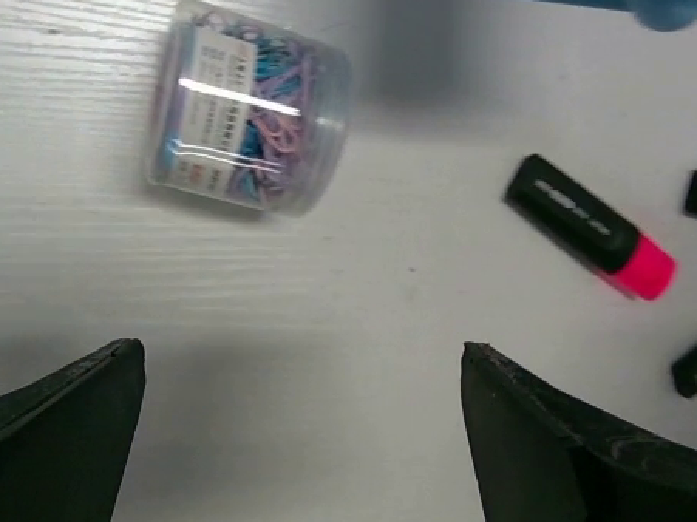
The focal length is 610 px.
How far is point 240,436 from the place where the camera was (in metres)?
0.252

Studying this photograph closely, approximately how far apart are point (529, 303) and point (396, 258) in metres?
0.079

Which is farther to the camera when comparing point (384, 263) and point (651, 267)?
point (651, 267)

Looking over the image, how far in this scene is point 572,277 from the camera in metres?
0.308

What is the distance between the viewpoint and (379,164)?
25.6 centimetres

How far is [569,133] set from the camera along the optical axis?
0.958 ft

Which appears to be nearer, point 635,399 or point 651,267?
point 651,267

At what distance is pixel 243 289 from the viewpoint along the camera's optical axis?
0.242m

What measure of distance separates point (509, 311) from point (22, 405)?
0.787 feet

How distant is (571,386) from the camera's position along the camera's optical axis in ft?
1.055

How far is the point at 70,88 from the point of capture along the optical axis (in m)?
0.205

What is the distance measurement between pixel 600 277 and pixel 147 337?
8.83 inches

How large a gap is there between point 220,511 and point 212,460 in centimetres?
2.5

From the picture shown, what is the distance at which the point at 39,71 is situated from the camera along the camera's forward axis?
0.659 ft

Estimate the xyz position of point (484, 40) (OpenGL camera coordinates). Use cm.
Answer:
(5.8, 9.4, -26.6)

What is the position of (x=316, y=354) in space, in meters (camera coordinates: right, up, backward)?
(-0.014, -0.040, -0.260)

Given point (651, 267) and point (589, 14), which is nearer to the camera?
point (589, 14)

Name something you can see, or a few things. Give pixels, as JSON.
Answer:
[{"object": "pale lilac clear block", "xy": [246, 124]}]
